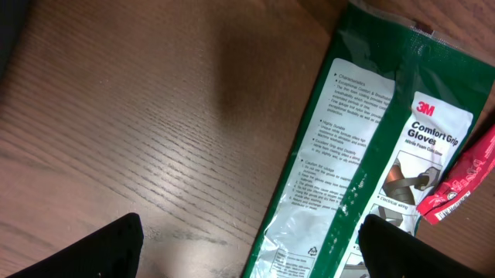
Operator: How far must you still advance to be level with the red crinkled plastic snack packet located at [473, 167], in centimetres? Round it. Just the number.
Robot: 10
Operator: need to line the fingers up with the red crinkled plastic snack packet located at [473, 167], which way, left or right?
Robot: right
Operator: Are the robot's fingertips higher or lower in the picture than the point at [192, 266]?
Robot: higher
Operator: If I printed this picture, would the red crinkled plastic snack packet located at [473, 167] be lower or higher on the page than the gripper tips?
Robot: higher
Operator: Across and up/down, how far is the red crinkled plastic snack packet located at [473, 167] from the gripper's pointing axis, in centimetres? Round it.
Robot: right 18 and down 4
